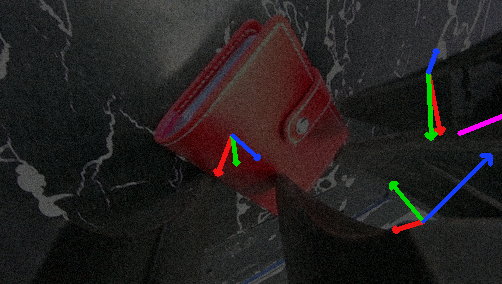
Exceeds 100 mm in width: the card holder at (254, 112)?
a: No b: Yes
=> a: No
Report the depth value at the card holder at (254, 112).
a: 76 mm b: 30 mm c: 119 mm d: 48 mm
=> c: 119 mm
